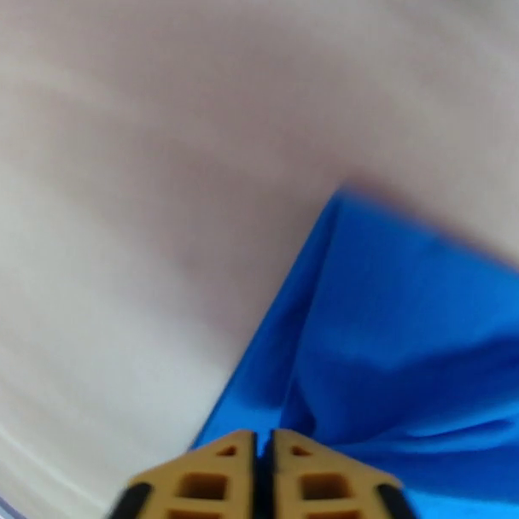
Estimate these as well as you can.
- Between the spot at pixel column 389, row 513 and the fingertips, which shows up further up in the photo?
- the fingertips
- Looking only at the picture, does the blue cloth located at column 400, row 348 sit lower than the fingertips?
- no
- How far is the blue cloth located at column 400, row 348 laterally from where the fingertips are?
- right by 4.7 cm
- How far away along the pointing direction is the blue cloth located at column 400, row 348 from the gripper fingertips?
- about 3.3 cm
